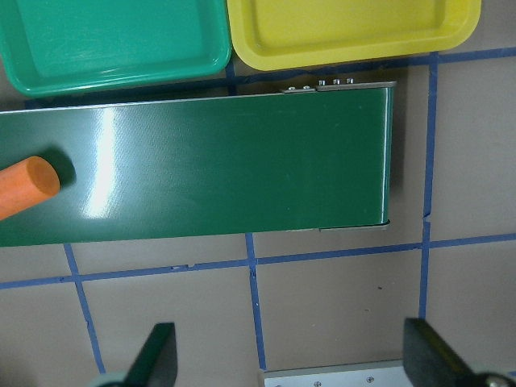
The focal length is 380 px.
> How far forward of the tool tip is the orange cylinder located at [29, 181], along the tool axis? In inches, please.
Approximately 8.8 inches.
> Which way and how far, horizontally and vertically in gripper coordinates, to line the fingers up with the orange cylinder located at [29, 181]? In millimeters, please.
It's 245 millimeters to the left and 45 millimeters up in the gripper's frame.
